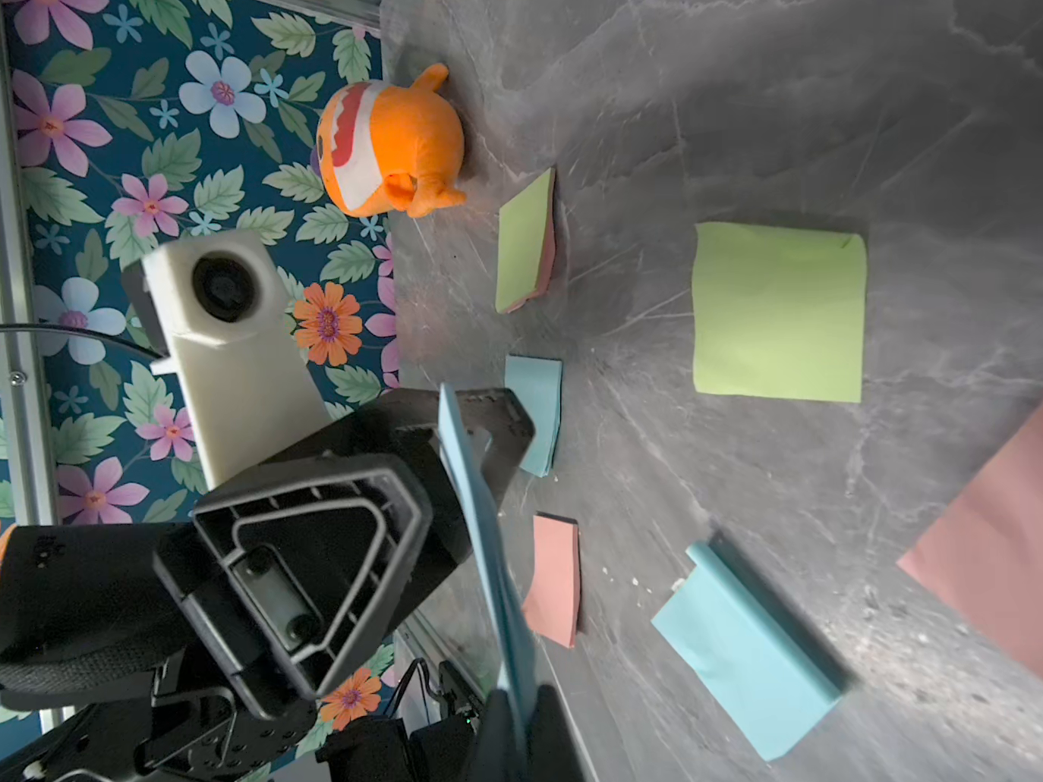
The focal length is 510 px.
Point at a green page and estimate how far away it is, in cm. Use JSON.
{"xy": [776, 279], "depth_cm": 20.7}
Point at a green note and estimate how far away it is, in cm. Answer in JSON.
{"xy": [527, 238], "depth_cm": 35.8}
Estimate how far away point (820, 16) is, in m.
0.187
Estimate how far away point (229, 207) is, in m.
0.636
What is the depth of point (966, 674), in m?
0.164
